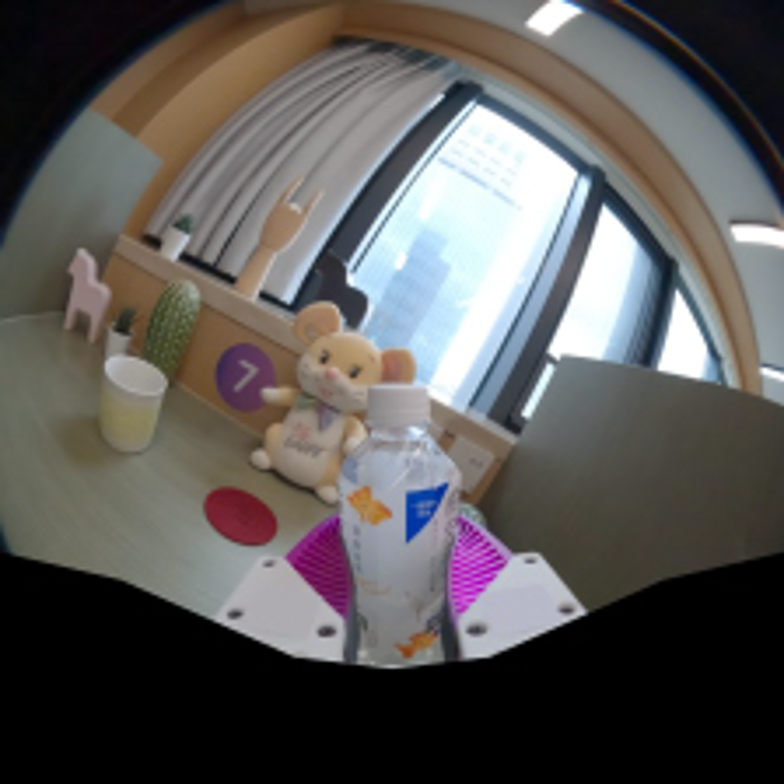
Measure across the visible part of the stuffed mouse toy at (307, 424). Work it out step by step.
Actual size ≈ 22.6 cm
Endpoints: (278, 472), (361, 338)
Size in pixels = √((361 − 278)² + (472 − 338)²) = 158 px
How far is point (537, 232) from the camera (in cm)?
114.1
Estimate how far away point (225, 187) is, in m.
0.64
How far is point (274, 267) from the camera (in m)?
0.78
